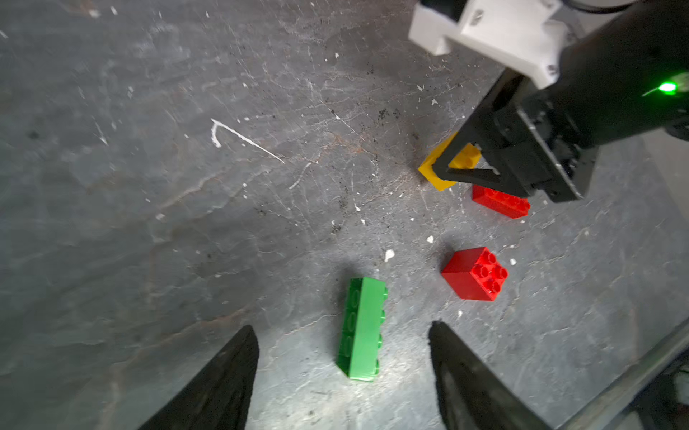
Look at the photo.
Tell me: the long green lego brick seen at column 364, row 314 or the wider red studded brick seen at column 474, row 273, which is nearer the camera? long green lego brick
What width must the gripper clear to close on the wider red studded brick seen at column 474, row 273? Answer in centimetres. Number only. 4.7
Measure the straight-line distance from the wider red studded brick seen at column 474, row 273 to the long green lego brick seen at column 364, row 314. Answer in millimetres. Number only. 105
